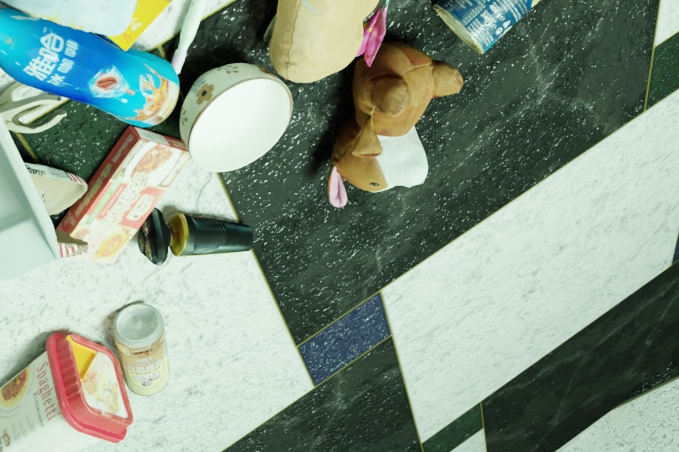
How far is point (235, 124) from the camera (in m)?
0.856
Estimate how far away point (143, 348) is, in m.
1.043
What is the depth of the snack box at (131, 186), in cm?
91.6
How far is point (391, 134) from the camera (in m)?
0.943
